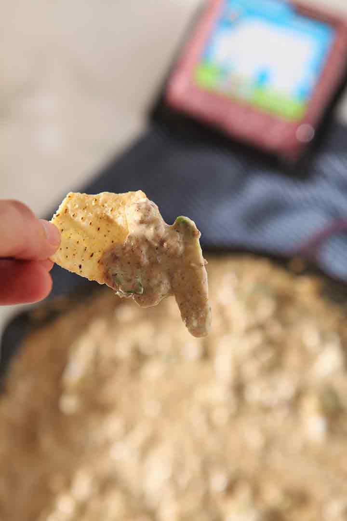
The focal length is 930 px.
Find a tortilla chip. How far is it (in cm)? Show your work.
Position in the image: (90, 229)
Endpoints: (66, 268), (113, 194)
Size in the image = √((113 − 66)² + (268 − 194)²) = 88 px
Physical size ≈ 2.9 cm
Distance from the camera = focal length × physical size / size in the image = 930 × 2.9 / 88 = 30.6 cm
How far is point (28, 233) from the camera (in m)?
0.268
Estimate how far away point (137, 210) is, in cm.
30.4
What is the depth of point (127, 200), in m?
0.311
